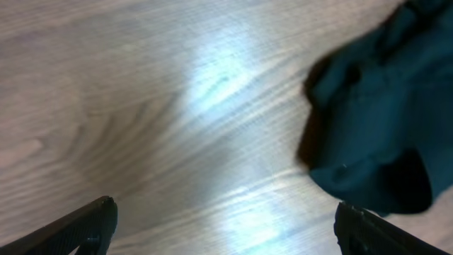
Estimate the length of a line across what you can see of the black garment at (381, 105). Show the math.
Actual size ~ 20.9 cm
Edge pixels: (381, 26), (381, 212)
Size in pixels = 212 - 26 = 186 px
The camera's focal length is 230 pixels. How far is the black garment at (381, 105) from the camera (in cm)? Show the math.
Depth = focal length * actual size / size in pixels = 230 * 20.9 / 186 = 25.8 cm
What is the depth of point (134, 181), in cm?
23.1
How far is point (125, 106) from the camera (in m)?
0.22
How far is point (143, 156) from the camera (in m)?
0.23
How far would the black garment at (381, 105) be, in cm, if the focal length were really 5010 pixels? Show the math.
Depth = focal length * actual size / size in pixels = 5010 * 20.9 / 186 = 563.0 cm
